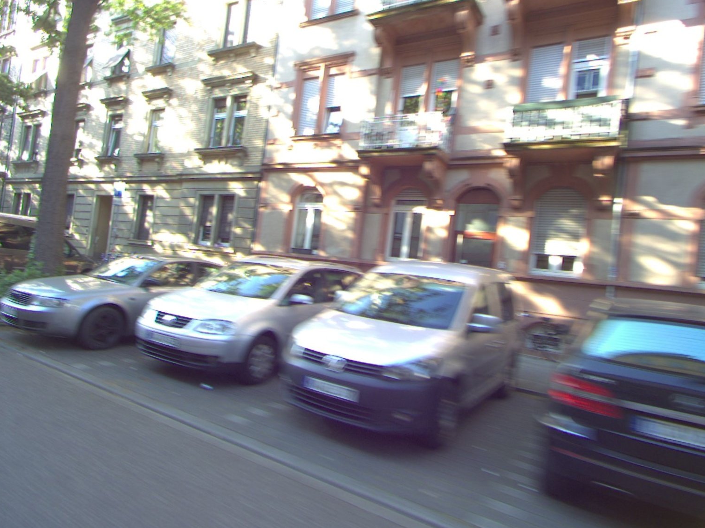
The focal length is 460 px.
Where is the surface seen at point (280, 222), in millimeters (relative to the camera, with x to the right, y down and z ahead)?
(-2301, -1285, 14718)

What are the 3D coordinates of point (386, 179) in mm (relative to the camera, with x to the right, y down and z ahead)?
(949, -2311, 13104)

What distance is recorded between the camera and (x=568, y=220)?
1085cm

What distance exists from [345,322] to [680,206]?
8352 mm

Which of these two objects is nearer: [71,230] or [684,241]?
[684,241]

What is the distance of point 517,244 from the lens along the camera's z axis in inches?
439

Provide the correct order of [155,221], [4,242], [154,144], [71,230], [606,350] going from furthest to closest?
1. [71,230]
2. [154,144]
3. [155,221]
4. [4,242]
5. [606,350]

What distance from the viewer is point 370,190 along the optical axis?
13348 mm

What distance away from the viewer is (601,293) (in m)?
10.2

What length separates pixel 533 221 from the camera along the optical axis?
11.1 meters

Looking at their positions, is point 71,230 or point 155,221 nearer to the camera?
point 155,221

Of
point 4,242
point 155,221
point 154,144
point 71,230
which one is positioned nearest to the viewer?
point 4,242

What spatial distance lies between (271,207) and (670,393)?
43.0 feet

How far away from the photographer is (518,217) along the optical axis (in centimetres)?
1119

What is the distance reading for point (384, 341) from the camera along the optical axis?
14.2 feet

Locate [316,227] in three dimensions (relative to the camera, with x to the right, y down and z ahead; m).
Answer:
(-1.40, -1.35, 17.57)

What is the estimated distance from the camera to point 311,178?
14262 mm

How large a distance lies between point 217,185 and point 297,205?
3584mm

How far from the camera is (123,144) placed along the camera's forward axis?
1970 cm

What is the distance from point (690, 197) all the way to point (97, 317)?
11.1 metres

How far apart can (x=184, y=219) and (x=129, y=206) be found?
375cm

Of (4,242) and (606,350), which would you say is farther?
(4,242)

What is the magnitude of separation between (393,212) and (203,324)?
8.54 metres
